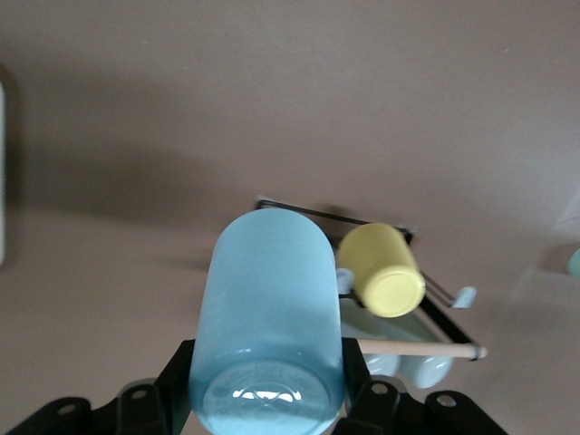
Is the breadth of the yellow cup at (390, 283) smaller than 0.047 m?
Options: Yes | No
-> No
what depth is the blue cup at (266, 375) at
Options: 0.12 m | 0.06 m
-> 0.12 m
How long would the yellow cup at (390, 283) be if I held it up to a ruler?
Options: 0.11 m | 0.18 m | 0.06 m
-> 0.11 m
